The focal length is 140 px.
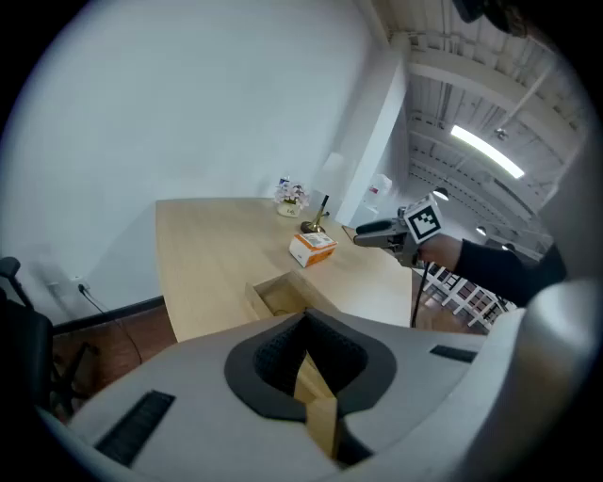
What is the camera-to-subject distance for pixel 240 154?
0.609 metres

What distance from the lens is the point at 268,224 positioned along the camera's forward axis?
1.974 ft

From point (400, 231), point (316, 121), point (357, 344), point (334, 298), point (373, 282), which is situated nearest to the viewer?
point (357, 344)

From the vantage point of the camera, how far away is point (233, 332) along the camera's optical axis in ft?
0.233

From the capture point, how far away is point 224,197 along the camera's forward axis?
676 millimetres

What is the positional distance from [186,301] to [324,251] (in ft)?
1.325

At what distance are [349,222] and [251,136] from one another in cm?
139.0

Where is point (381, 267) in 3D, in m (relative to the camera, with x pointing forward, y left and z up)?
(0.623, -0.375, -0.134)

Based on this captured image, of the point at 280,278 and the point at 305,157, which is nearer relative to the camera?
the point at 280,278

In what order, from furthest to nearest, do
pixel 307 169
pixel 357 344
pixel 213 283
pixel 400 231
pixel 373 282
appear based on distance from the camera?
pixel 307 169 → pixel 373 282 → pixel 213 283 → pixel 400 231 → pixel 357 344

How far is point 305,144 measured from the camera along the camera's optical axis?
2.745ft

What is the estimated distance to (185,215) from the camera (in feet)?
1.441

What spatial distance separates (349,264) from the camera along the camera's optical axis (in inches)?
21.86

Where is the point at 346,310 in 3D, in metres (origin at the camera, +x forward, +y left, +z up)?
(0.350, -0.117, -0.189)

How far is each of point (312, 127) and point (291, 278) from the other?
3.122ft

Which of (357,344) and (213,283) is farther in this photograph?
(213,283)

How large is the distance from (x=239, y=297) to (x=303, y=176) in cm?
94.6

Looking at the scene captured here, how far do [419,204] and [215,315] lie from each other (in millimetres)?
423

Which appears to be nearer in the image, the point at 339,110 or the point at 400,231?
the point at 400,231

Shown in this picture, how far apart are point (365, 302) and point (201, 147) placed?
855mm

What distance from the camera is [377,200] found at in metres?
1.616

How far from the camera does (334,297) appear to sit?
380 mm

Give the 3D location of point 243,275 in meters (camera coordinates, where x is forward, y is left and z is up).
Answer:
(0.334, 0.147, -0.089)
